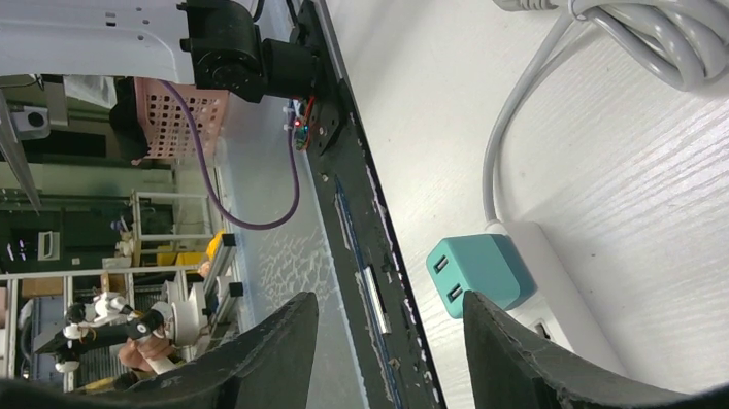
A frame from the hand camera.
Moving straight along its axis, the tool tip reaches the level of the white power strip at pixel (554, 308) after 0.044m.
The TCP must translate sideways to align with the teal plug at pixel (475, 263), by 0.045m right.
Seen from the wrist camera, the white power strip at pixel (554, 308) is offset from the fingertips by 0.088m right.
